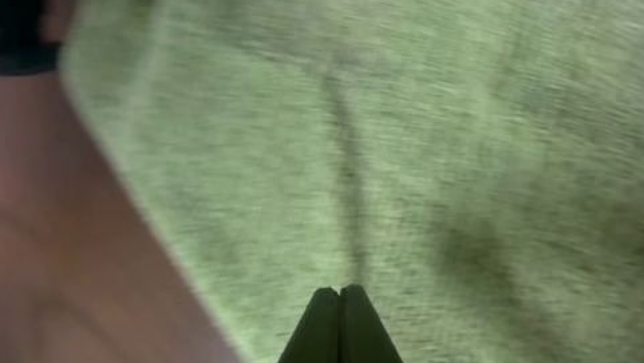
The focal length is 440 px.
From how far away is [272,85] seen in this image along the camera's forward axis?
14.5 cm

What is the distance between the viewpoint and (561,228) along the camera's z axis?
100mm

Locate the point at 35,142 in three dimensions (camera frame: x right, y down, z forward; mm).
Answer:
(-157, -22, 241)

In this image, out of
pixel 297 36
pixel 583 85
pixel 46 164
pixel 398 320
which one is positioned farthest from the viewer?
pixel 46 164

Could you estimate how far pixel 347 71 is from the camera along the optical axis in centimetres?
12.8

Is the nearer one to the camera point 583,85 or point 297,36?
point 583,85

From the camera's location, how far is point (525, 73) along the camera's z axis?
10.2 cm

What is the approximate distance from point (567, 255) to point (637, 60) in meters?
0.046

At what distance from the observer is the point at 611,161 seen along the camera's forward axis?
93mm

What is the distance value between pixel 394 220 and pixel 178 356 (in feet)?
0.361

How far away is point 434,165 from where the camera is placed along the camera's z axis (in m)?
0.115

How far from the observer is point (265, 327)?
145 millimetres

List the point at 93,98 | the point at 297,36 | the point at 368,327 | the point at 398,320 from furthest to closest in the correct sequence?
the point at 93,98, the point at 297,36, the point at 398,320, the point at 368,327

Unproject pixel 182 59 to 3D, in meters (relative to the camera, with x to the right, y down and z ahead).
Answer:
(-0.054, -0.048, 0.168)

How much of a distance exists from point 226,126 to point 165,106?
0.034 metres

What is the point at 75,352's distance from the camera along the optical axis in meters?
0.216

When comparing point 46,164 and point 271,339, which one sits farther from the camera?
point 46,164

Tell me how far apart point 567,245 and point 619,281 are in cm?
1.2

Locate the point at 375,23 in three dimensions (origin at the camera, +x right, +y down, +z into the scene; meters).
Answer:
(0.016, -0.046, 0.123)

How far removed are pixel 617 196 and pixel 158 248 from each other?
0.160 metres

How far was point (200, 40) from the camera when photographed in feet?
0.536

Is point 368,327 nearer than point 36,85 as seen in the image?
Yes

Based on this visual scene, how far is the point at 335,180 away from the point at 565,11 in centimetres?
7.4
